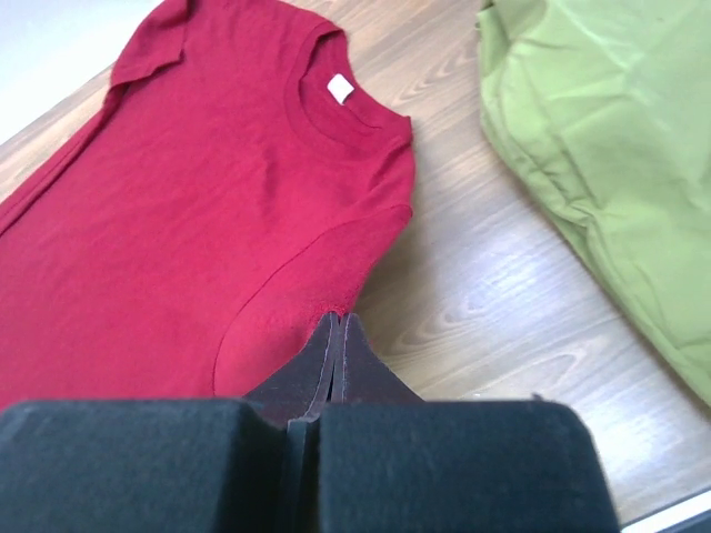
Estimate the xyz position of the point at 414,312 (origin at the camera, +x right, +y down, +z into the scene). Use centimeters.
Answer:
(5.0, 3.9, 38.7)

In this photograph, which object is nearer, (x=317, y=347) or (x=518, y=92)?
(x=317, y=347)

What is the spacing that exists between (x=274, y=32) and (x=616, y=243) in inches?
16.66

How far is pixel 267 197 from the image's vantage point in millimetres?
453

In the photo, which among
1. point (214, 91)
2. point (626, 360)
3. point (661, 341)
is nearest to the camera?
point (661, 341)

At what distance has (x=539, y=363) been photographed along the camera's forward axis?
0.348 m

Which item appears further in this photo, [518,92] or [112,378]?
[112,378]

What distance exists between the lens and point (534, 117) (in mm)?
321

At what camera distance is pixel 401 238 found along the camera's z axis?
0.405 metres

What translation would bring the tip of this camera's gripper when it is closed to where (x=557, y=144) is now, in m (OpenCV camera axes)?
(0.154, -0.112, 0.173)

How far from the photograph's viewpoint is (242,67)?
1.655 ft

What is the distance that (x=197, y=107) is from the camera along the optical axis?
0.512m

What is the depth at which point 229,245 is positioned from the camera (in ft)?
1.491

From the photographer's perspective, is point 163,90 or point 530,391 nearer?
point 530,391

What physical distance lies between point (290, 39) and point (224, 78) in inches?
3.52

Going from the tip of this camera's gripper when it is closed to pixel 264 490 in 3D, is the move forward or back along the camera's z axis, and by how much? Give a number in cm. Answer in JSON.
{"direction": "back", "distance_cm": 10.1}

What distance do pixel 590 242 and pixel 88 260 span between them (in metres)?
0.526

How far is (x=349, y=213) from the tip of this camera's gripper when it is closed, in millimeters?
279

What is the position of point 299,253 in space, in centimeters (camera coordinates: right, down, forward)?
(-5.8, -1.5, 42.7)

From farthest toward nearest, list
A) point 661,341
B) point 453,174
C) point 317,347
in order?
1. point 453,174
2. point 661,341
3. point 317,347

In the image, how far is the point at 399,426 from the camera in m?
0.033

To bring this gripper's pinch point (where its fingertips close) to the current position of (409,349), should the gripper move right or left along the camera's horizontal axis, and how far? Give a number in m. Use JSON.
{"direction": "right", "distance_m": 0.050}

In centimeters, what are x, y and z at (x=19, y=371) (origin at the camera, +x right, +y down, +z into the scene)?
(-39.5, 12.0, 50.2)

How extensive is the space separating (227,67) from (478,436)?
56.5cm

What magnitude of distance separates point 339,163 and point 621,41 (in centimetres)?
25.1

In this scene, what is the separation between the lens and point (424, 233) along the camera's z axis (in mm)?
400

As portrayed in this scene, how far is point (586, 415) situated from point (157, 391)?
394mm
